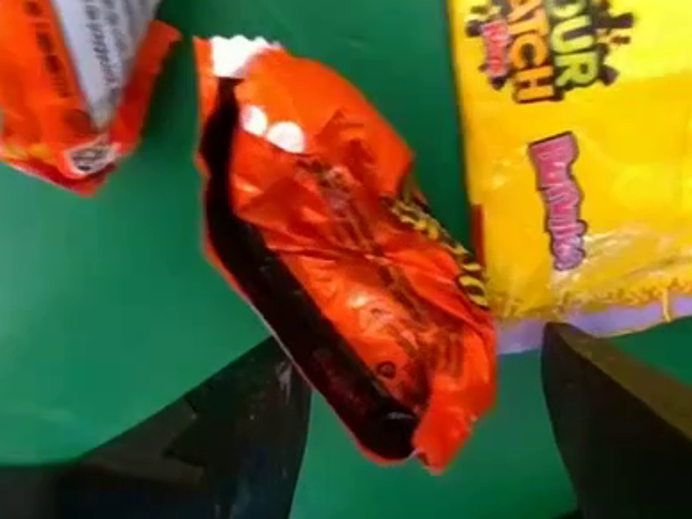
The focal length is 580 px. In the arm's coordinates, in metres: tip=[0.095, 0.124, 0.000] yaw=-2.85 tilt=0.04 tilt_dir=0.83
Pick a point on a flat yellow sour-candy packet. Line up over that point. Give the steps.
Flat yellow sour-candy packet: at (683, 113)
Going straight down, the gripper lands at: (431, 349)
Gap right in the image ≈ 0.039 m
Gap up in the image ≈ 0.045 m
Image right, in the arm's axes = (cos(yaw), sin(yaw)) = (cos(-2.85), sin(-2.85)) = (-0.958, -0.287)
Image up, in the arm's axes = (-sin(yaw), cos(yaw)) = (0.287, -0.958)
Move = gap right * image right + gap up * image up = 0.039 * (-0.958, -0.287) + 0.045 * (0.287, -0.958) = (-0.024, -0.054) m
Goal = tip + move = (0.095, 0.124) + (-0.024, -0.054) = (0.071, 0.070) m
Length of the move = sqrt((-0.024)^2 + (-0.054)^2) = 0.059 m
Already lined up (within 0.02 m)? 0.059 >= 0.02, so no
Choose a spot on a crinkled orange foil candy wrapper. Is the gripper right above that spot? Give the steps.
Crinkled orange foil candy wrapper: at (350, 298)
Going straight down, the gripper lands at: (431, 349)
Gap right in the image ≈ -0.014 m
Gap up in the image ≈ 0.020 m
Image right, in the arm's axes = (cos(yaw), sin(yaw)) = (cos(-2.85), sin(-2.85)) = (-0.958, -0.287)
Image up, in the arm's axes = (-sin(yaw), cos(yaw)) = (0.287, -0.958)
Move = gap right * image right + gap up * image up = -0.014 * (-0.958, -0.287) + 0.020 * (0.287, -0.958) = (0.019, -0.015) m
Goal = tip + move = (0.095, 0.124) + (0.019, -0.015) = (0.114, 0.109) m
Length of the move = sqrt(0.019^2 + (-0.015)^2) = 0.024 m
Lined up (within 0.02 m)? 0.024 >= 0.02, so no
